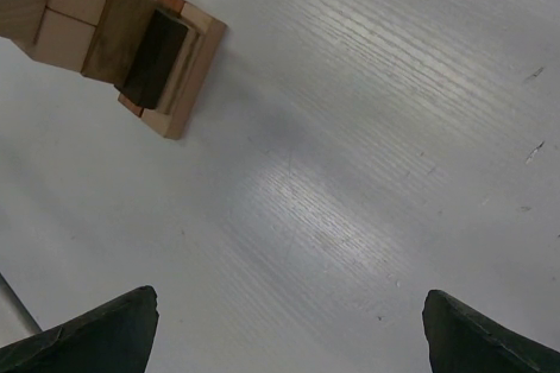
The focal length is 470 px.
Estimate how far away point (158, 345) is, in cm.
37.1
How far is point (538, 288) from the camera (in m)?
0.229
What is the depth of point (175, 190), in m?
0.352
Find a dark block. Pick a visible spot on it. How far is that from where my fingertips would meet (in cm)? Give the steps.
Where the fingertips would meet: at (288, 299), depth ≈ 14.9 cm
Dark block: at (162, 40), depth ≈ 29.2 cm
Ahead = object depth − fingertip depth = 29.2 − 14.9 = 14.3 cm
Right of the fingertips ≈ -8.5 cm
Down from the fingertips ≈ -14.4 cm
Distance = √(ahead² + right² + down²) = √(14.3² + (-8.5)² + (-14.4)²) = 22.0 cm
